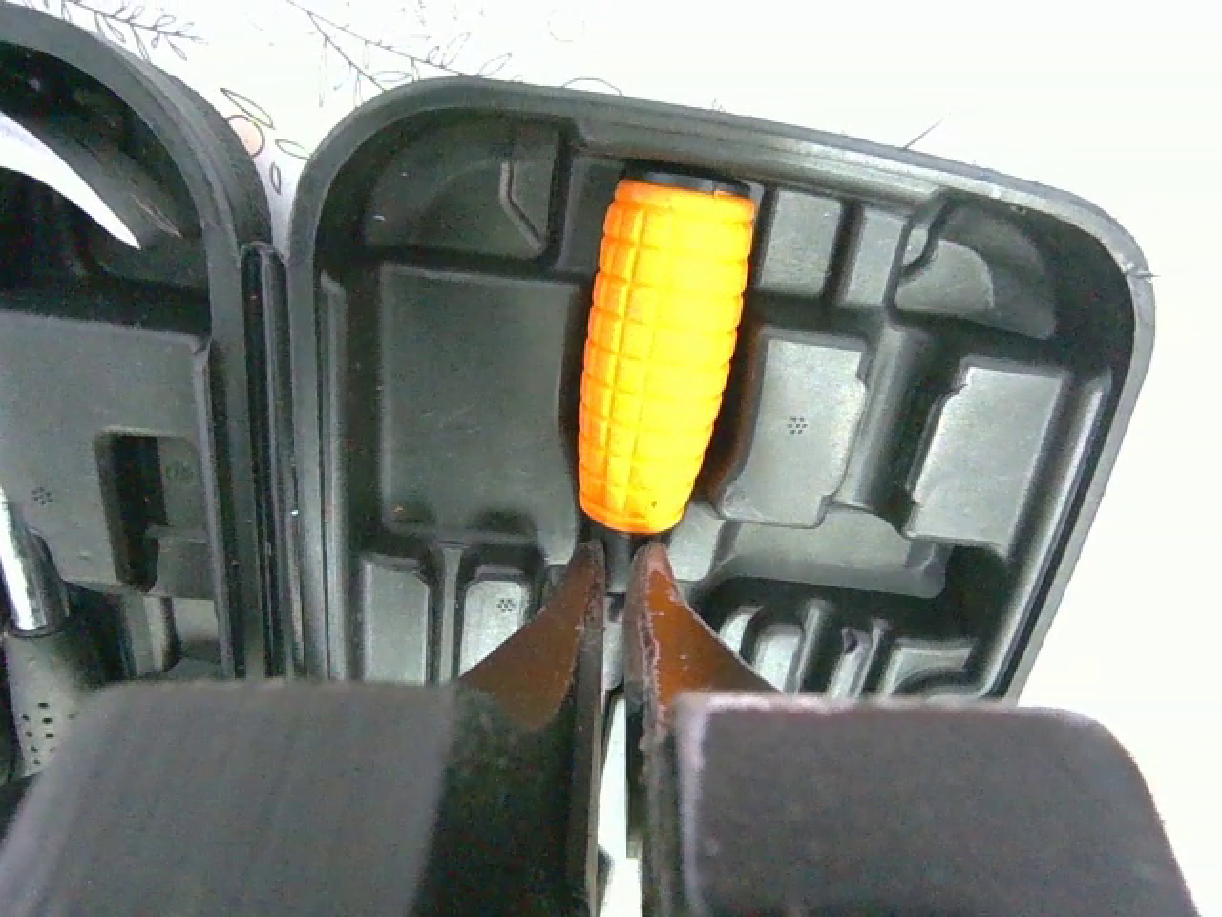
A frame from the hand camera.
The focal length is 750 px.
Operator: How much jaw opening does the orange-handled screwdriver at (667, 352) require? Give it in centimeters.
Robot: ~2.3 cm
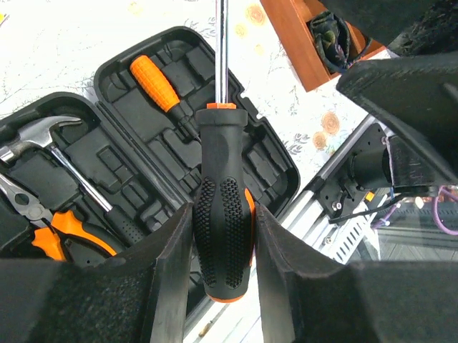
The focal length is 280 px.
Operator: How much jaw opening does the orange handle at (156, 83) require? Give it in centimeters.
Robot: ~2.7 cm
